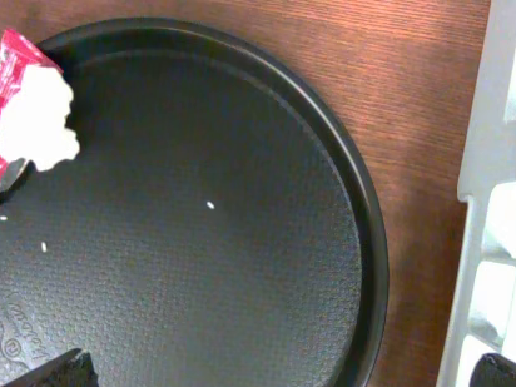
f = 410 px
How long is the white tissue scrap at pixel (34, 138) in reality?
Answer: 6.9cm
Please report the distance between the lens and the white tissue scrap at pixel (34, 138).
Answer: 28.4cm
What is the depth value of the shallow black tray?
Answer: 29.6cm
